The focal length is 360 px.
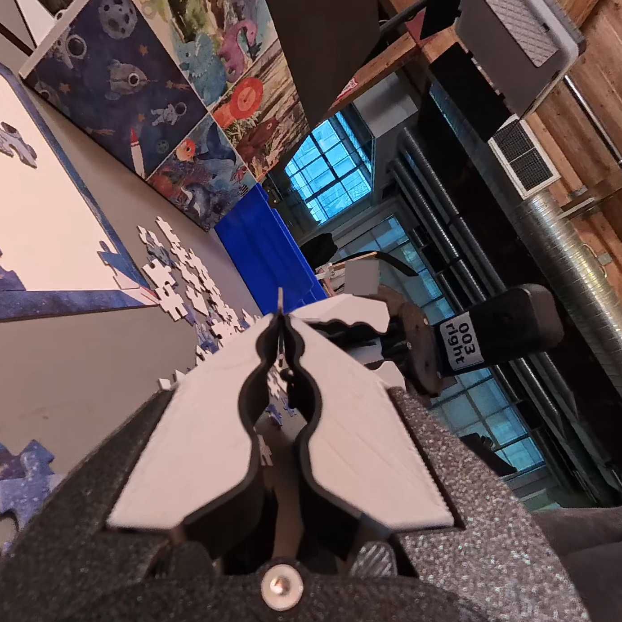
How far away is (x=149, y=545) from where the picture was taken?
0.054 metres

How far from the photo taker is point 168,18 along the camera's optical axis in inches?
13.82

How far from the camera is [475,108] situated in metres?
0.945

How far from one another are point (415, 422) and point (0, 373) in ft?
0.527

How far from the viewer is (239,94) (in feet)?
1.499

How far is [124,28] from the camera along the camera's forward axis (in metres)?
0.330

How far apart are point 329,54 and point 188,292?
45.1 cm

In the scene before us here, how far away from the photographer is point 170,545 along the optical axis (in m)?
0.055

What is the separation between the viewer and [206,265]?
1.578 ft

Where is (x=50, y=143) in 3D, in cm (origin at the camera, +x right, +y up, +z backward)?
(-20.2, 12.6, -28.4)

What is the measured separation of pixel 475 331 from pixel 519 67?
80.3cm

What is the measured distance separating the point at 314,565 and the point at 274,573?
25.0 cm

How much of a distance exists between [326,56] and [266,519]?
631 mm

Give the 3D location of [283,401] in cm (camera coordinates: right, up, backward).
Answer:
(-3.6, -12.0, -45.1)

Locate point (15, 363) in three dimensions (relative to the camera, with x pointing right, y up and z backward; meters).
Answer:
(-0.128, -0.023, -0.146)

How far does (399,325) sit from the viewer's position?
0.891 ft

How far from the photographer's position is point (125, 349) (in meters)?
0.222
